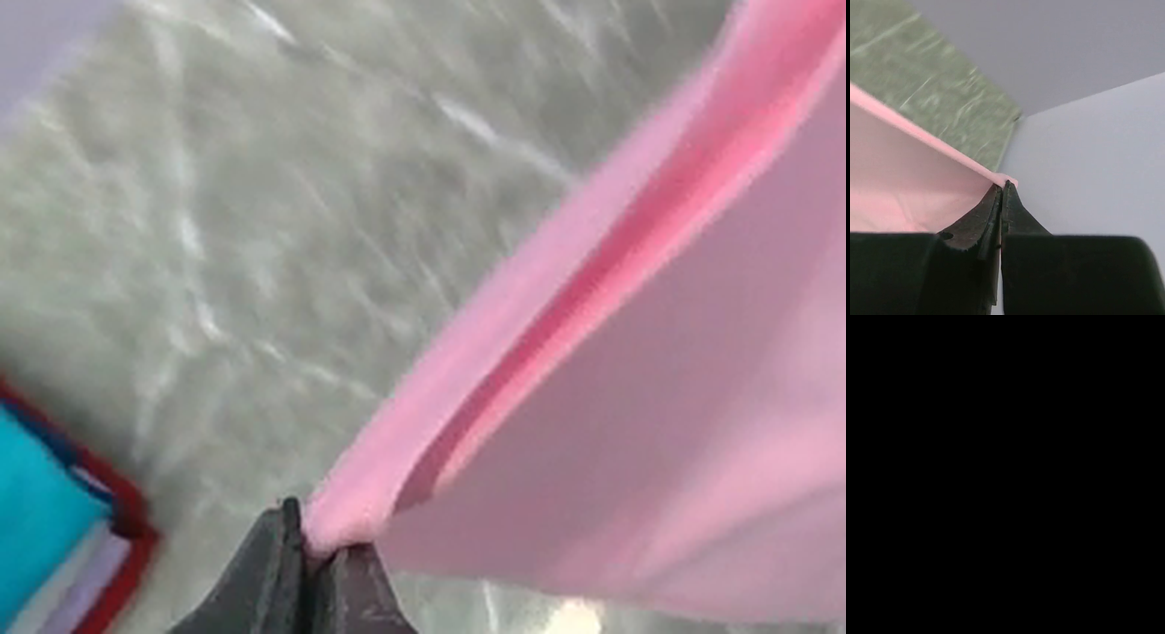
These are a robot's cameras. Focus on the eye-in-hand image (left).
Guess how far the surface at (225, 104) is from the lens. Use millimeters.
540 millimeters
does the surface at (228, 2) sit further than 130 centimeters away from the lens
no
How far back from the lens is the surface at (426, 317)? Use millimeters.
490 millimeters
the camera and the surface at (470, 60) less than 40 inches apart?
yes
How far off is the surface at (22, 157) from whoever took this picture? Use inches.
22.0 inches
